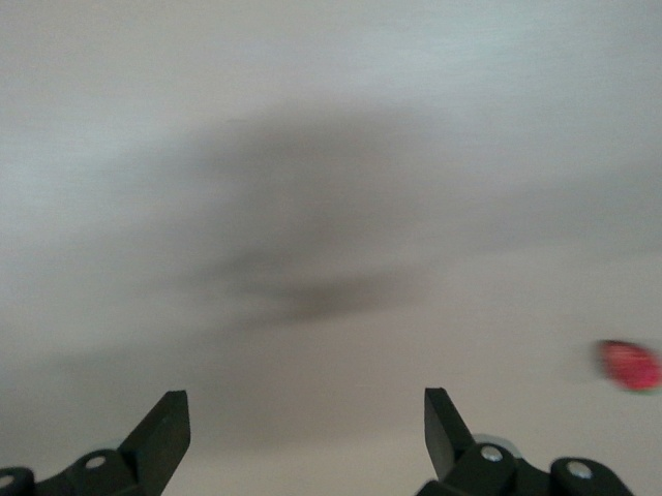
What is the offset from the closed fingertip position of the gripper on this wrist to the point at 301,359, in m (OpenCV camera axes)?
(-0.015, 0.027, 0.153)

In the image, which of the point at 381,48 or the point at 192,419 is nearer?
the point at 381,48

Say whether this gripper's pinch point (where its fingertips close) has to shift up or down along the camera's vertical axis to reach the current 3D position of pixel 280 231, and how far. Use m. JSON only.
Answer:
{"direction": "up", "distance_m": 0.072}

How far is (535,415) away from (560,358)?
0.055 meters

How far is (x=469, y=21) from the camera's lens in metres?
0.222

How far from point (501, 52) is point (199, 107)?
0.185 meters

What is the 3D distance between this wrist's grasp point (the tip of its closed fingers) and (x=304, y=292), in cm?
13.5

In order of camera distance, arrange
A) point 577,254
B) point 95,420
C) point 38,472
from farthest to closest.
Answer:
point 38,472 > point 95,420 > point 577,254

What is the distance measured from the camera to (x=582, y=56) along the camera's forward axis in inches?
8.76

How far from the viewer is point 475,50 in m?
0.227

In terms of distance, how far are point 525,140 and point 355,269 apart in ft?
0.448

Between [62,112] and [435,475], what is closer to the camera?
[62,112]

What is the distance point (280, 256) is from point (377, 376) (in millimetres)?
123

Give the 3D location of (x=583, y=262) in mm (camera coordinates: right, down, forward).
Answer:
(167, 9, 265)

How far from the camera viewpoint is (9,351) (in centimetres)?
34.6

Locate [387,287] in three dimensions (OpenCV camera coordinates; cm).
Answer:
(3.8, 2.7, 28.7)

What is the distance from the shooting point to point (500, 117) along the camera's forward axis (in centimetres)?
23.9

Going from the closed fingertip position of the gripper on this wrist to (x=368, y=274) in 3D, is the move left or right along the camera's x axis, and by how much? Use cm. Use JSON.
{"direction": "right", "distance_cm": 3.6}

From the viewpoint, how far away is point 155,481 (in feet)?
0.395

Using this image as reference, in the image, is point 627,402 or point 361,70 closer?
point 361,70

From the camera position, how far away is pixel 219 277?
11.75 inches

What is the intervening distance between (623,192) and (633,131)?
0.120 ft

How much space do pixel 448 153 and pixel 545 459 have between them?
0.870 feet

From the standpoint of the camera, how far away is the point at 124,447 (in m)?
0.114

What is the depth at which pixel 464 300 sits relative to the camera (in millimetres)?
284

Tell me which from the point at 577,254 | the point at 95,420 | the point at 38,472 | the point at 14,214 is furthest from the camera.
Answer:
the point at 38,472

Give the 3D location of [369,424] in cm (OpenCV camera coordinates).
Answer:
(3.0, 14.6, 33.3)
